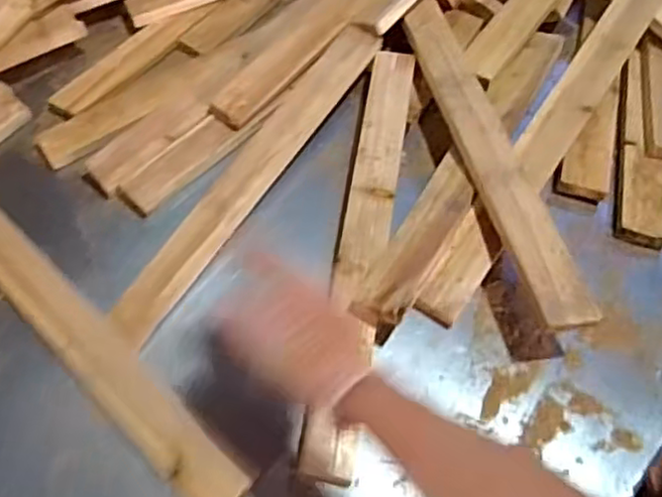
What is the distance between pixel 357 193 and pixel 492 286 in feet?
0.570

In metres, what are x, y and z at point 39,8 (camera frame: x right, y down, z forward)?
(-0.390, -0.320, 0.816)

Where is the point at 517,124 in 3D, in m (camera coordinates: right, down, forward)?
(0.220, -0.151, 0.820)

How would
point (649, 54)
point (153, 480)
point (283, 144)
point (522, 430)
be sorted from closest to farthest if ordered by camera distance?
point (153, 480) → point (522, 430) → point (283, 144) → point (649, 54)

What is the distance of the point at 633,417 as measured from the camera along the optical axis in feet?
2.264

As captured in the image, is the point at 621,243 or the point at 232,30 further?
the point at 232,30

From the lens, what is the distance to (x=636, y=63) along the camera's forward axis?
34.26 inches

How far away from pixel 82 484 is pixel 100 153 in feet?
1.235

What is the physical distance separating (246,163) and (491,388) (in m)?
0.352

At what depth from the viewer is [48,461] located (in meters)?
0.618

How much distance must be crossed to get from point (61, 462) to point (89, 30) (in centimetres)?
59.1

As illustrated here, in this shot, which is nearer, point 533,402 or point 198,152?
point 533,402

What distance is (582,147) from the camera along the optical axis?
0.818 m

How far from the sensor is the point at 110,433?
2.053 feet

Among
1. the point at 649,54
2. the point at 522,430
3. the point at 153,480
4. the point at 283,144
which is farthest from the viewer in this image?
the point at 649,54

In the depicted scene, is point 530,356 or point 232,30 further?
point 232,30

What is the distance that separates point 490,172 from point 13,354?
537 mm

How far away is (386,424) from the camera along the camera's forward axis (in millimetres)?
447

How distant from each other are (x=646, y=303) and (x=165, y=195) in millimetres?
537

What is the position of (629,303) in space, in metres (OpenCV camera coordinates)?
(0.311, 0.054, 0.760)

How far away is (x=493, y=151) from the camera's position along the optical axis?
0.753 metres

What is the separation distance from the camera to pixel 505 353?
711 mm

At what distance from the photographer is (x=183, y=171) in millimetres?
766
